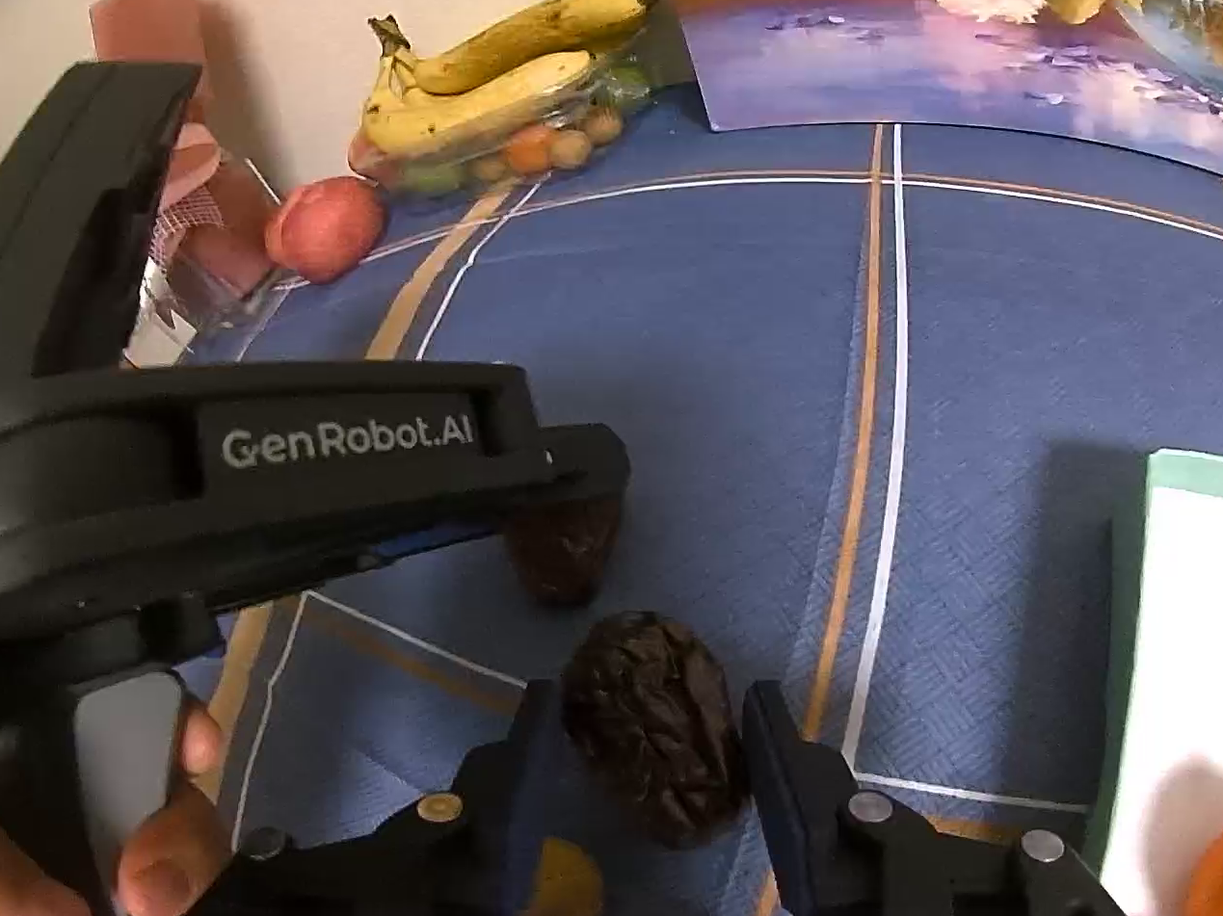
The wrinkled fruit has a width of 3.4 centimeters.
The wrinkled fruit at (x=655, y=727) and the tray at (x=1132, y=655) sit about 9.7 centimeters from each other.
